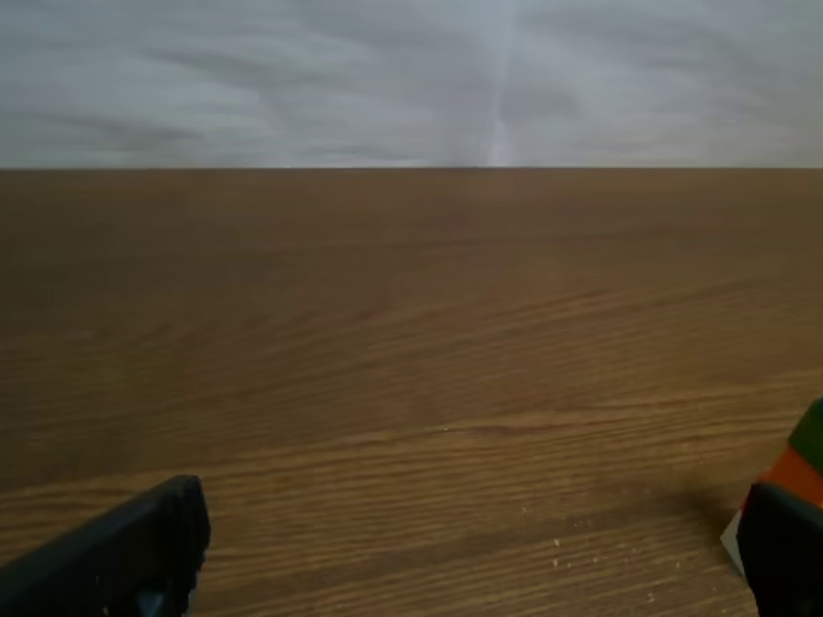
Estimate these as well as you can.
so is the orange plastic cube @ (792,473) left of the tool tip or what no
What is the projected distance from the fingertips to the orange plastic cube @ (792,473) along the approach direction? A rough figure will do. About 0.13 m, forward only.
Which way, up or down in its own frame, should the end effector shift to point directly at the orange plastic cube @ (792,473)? You'd move down.
